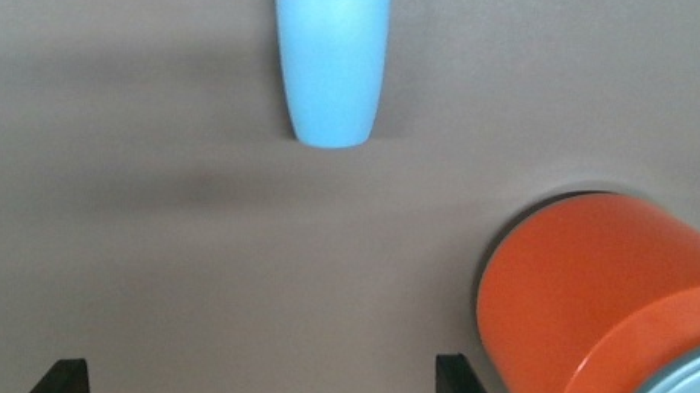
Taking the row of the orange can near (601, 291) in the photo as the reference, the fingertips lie below it.
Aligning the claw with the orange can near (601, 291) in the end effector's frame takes 18.7cm to the right and 4.2cm down.
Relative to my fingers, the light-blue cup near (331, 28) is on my right.
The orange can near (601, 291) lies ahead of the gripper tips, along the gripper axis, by 17.3cm.
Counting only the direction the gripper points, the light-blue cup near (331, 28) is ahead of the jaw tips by 22.8cm.
